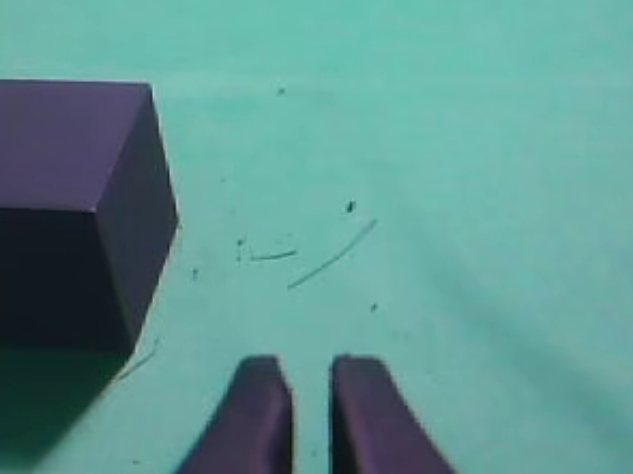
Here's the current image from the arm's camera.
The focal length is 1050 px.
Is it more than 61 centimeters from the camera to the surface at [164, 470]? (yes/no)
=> no
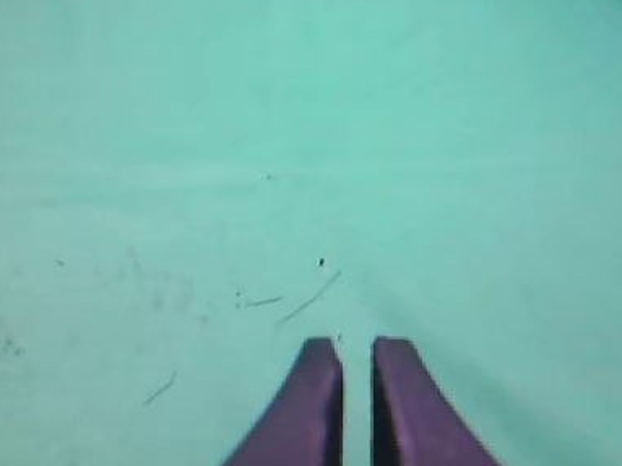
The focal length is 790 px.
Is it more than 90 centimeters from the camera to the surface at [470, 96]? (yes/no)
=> no
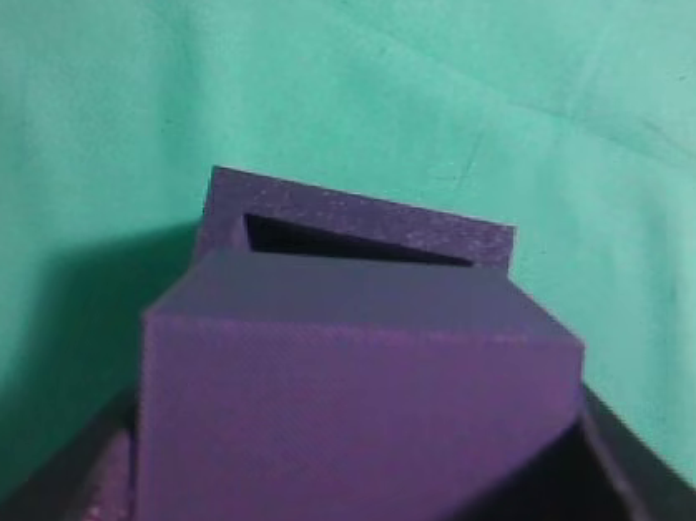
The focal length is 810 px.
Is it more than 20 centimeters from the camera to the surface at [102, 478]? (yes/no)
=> no
